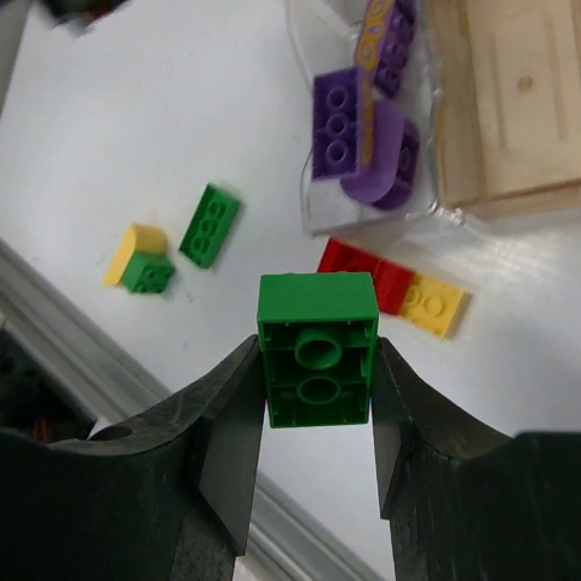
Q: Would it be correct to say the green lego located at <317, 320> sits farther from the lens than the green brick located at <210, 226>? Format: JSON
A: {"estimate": "no"}
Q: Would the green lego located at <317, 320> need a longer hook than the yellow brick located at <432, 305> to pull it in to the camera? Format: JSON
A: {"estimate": "no"}
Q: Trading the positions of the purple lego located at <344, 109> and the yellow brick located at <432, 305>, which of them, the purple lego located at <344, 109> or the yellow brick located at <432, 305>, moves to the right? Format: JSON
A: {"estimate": "the purple lego"}
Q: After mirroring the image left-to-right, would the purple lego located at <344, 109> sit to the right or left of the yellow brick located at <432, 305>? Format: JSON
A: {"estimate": "right"}
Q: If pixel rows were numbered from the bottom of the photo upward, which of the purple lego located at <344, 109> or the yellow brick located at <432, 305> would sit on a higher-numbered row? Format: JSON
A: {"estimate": "the purple lego"}
